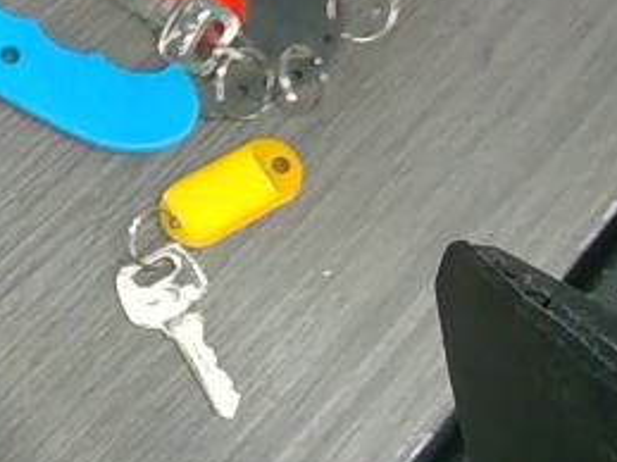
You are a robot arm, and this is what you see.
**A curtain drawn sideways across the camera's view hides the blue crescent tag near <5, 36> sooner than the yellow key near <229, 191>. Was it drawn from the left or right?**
left

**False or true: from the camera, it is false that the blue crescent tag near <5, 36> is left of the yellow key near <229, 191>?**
false

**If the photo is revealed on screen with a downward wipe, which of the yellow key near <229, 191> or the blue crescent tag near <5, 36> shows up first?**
the blue crescent tag

